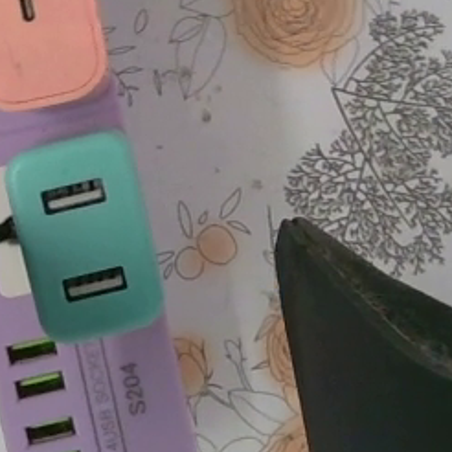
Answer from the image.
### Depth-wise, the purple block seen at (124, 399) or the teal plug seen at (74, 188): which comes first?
The teal plug

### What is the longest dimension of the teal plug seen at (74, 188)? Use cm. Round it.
Approximately 4 cm

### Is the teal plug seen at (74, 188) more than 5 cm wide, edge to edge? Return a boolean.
False

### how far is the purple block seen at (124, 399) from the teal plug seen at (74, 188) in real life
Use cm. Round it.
Approximately 7 cm

